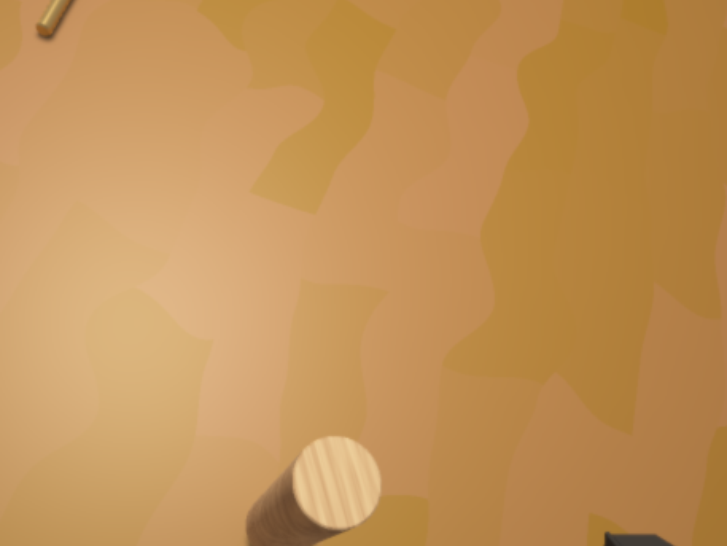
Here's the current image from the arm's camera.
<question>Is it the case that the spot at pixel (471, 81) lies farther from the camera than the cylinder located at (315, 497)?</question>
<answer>Yes</answer>
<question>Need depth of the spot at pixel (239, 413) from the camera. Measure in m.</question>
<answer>0.232</answer>
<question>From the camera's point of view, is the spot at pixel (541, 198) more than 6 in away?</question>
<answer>Yes</answer>
